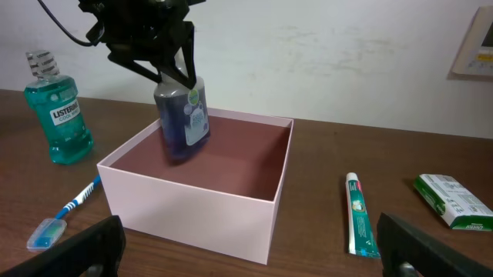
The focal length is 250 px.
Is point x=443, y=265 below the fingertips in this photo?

yes

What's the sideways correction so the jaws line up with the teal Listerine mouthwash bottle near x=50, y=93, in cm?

29 cm to the left

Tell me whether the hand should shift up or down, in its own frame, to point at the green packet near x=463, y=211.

down

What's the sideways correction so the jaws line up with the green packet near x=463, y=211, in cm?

28 cm to the right

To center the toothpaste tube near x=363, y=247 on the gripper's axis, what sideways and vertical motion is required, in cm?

14 cm to the right, 16 cm down

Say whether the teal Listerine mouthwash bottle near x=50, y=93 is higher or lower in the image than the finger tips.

higher

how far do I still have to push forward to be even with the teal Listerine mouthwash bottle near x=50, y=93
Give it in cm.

28 cm

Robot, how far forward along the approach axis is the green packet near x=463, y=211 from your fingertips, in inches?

7 in

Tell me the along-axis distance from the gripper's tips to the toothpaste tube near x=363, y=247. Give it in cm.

14 cm

